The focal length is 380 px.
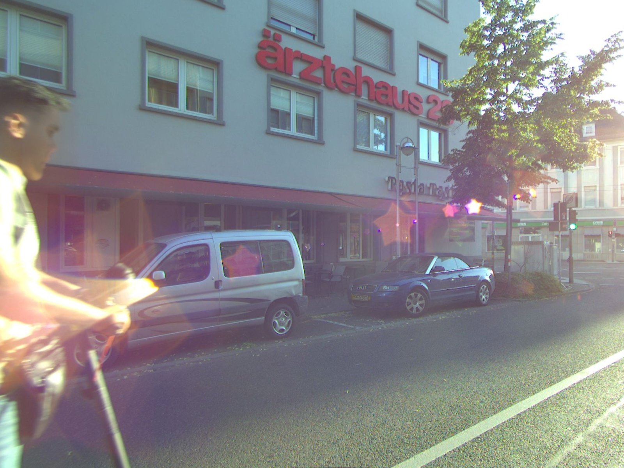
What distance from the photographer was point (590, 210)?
35687 mm

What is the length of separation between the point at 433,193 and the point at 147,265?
42.6 ft

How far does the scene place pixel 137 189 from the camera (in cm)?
769

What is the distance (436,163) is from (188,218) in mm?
10319

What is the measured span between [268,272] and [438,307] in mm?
4887

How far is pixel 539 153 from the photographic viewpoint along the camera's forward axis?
10.9 metres

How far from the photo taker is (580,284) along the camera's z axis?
44.0ft

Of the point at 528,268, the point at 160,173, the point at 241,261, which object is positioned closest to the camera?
the point at 241,261

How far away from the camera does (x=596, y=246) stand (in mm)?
35350

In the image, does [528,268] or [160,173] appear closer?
[160,173]

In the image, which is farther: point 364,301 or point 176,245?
point 364,301

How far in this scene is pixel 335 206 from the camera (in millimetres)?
10416

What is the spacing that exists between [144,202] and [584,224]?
132 feet

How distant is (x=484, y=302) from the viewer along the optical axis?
378 inches

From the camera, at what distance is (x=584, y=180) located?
118 feet

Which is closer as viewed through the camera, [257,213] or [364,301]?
[364,301]

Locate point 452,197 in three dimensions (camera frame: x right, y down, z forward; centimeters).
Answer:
(508, -126, 1354)

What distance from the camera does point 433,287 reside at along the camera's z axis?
854 centimetres

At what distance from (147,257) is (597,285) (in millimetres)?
15033

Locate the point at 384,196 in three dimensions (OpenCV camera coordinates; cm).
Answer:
(268, -134, 1405)

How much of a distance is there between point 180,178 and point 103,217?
1919 mm

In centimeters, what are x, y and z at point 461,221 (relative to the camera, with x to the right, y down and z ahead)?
(681, -53, 1698)

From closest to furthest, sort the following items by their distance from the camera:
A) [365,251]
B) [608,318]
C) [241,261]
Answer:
[241,261] < [608,318] < [365,251]
